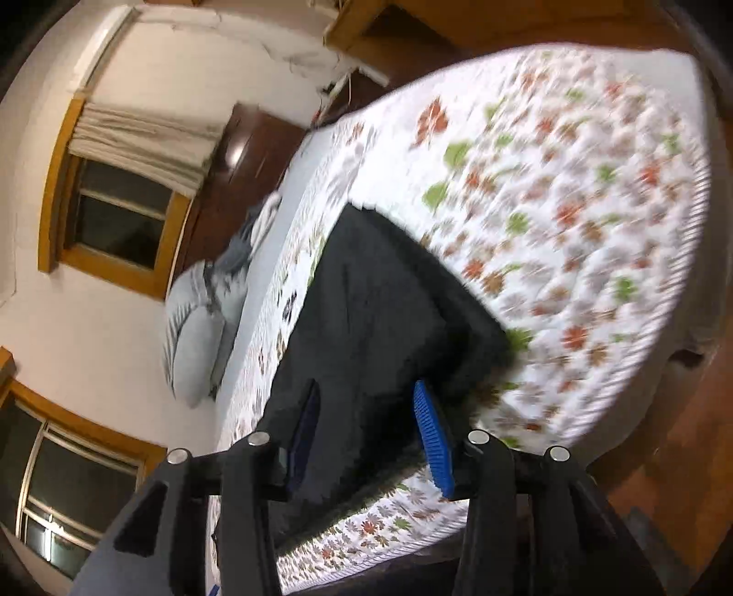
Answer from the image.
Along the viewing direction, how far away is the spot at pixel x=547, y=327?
0.112 m
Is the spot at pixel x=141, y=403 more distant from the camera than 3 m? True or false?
false
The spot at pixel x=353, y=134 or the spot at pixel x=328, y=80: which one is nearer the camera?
the spot at pixel x=353, y=134
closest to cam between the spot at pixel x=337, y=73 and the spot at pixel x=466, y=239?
the spot at pixel x=466, y=239
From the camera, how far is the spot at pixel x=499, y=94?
0.151 m
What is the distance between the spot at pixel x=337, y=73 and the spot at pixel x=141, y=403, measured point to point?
3.050 m
